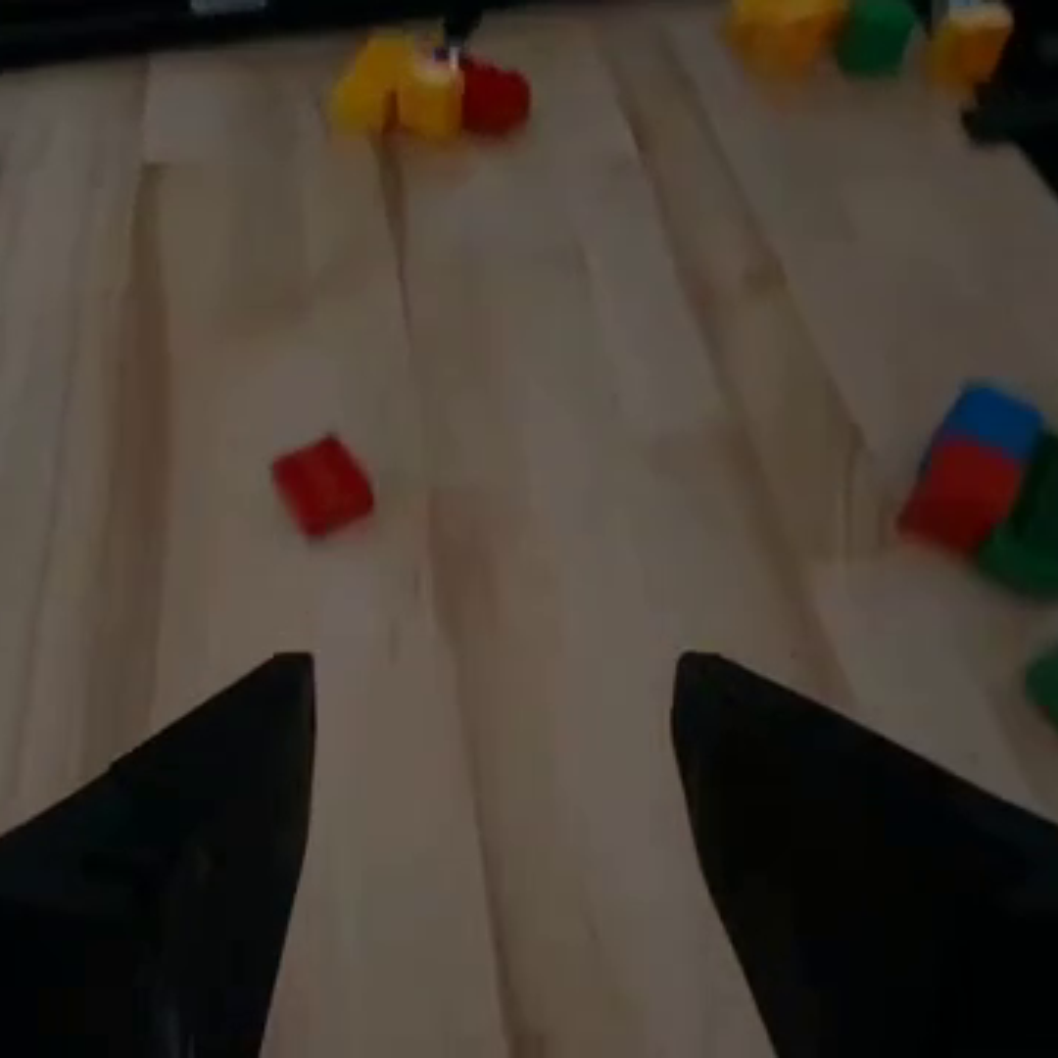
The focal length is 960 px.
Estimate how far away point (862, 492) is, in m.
0.388
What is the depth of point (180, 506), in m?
0.406
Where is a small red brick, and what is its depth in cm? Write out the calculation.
Pixel: (324, 483)
Endpoints: (306, 449), (345, 528)
Size in the image = √((345 − 306)² + (528 − 449)²) = 88 px
Actual size ≈ 3.6 cm
Depth = focal length × actual size ÷ size in the image = 960 × 3.6 ÷ 88 = 39.3 cm
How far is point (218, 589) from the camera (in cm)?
38.1
